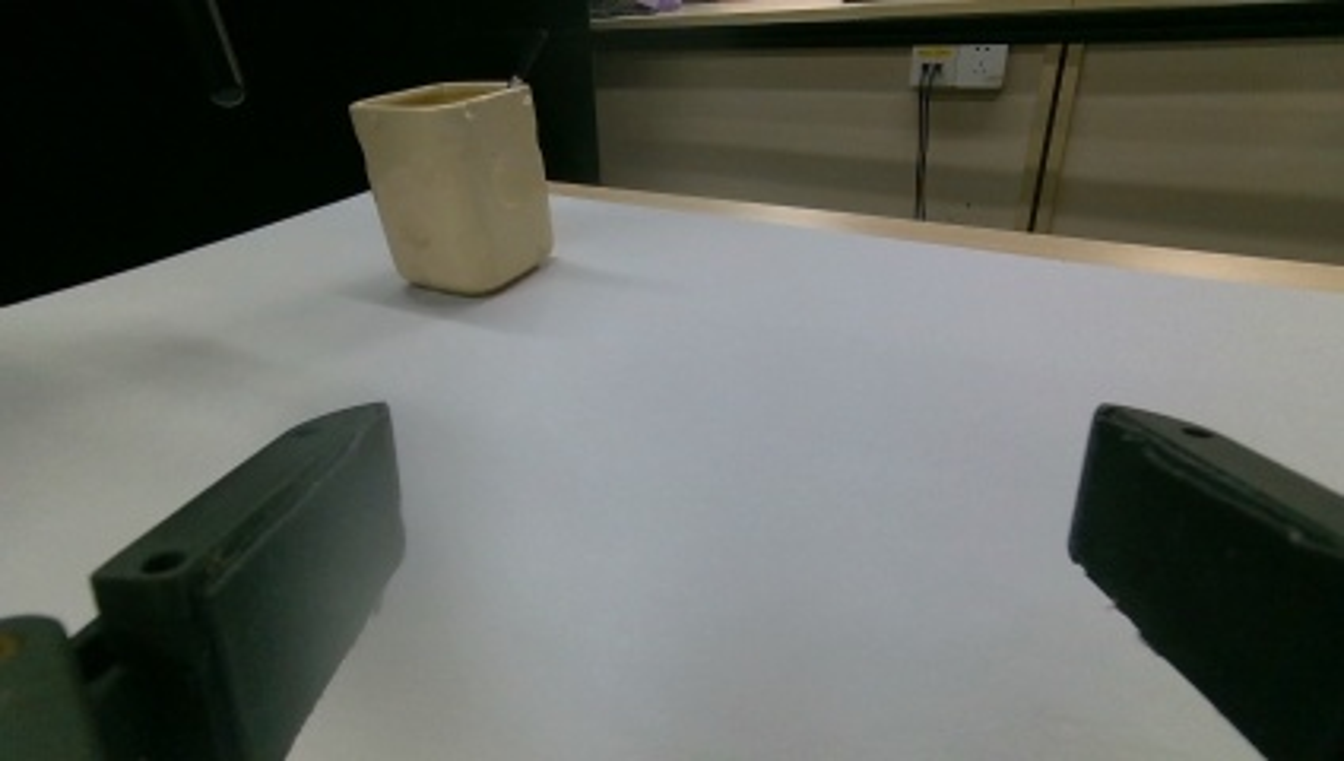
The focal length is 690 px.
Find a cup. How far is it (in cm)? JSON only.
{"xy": [458, 185], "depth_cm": 36.9}
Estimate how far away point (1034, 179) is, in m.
1.350
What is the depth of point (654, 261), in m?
0.434
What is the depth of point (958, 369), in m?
0.298
